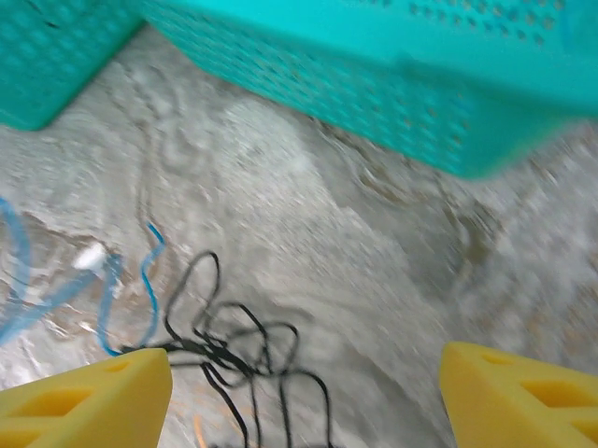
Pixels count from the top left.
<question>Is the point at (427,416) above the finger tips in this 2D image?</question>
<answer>No.</answer>
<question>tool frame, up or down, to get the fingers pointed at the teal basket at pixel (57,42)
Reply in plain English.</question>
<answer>It's up.</answer>
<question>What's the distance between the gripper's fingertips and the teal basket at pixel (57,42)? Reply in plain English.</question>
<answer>Around 24.7 centimetres, I'd say.</answer>
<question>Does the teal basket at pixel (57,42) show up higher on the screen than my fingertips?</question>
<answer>Yes.</answer>
